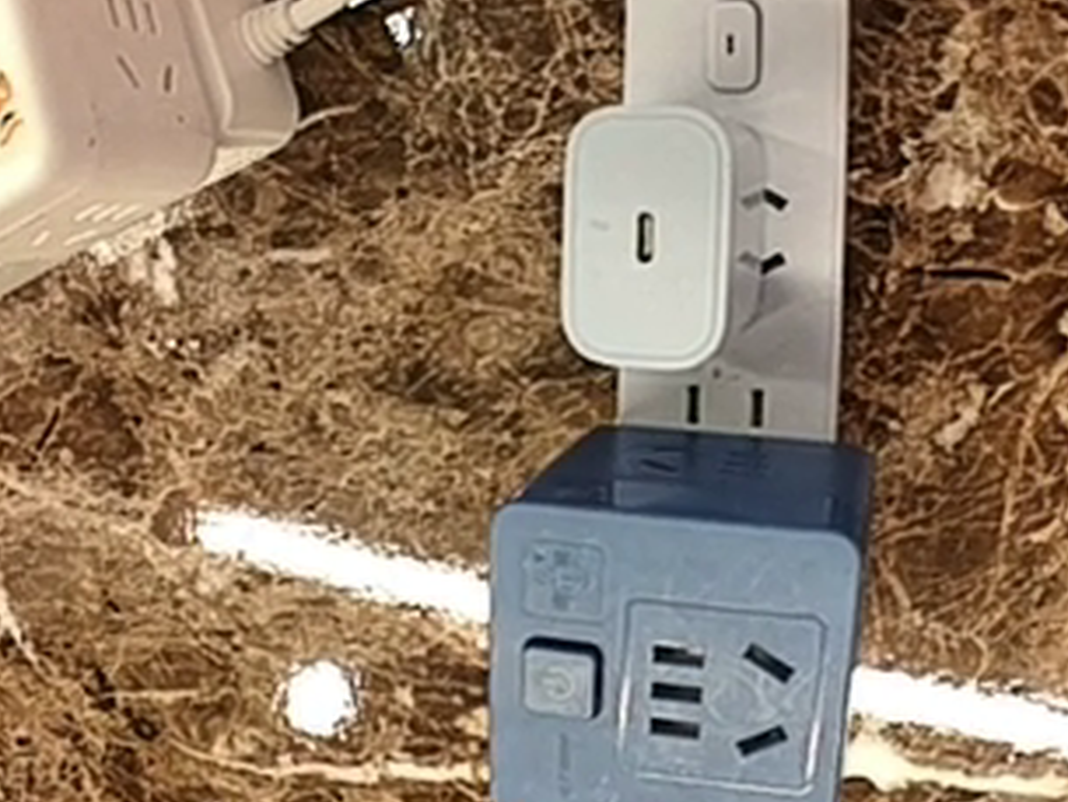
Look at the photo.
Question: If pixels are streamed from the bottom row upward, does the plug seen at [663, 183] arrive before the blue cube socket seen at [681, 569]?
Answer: no

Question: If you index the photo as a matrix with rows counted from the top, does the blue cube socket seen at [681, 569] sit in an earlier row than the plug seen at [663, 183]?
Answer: no

